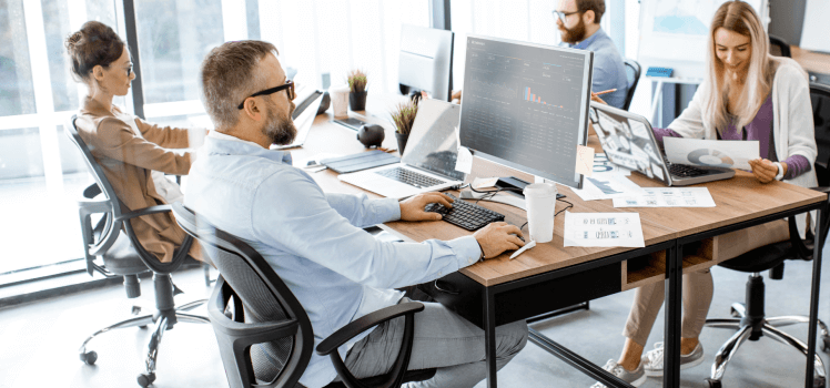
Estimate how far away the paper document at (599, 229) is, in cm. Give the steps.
Edges: (564, 229), (642, 230)
Actual span ≈ 20.1 cm
Span in pixels = √((642 - 564)² + (230 - 229)²) = 78 px
Focal length ≈ 670 px
Distance = focal length · actual span / span in pixels = 670 · 20.1 / 78 = 172.7 cm
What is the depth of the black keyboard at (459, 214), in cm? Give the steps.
Edges: (424, 207), (504, 218)
Actual span ≈ 22.4 cm
Span in pixels = √((504 - 424)² + (218 - 207)²) = 81 px
Distance = focal length · actual span / span in pixels = 670 · 22.4 / 81 = 185.3 cm
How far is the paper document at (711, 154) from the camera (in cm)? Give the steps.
Edges: (664, 152), (760, 156)
Actual span ≈ 28.6 cm
Span in pixels = √((760 - 664)² + (156 - 152)²) = 96 px
Distance = focal length · actual span / span in pixels = 670 · 28.6 / 96 = 199.6 cm
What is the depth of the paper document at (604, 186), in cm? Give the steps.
Edges: (571, 189), (636, 184)
Actual span ≈ 20.2 cm
Span in pixels = √((636 - 571)² + (189 - 184)²) = 65 px
Distance = focal length · actual span / span in pixels = 670 · 20.2 / 65 = 208.2 cm
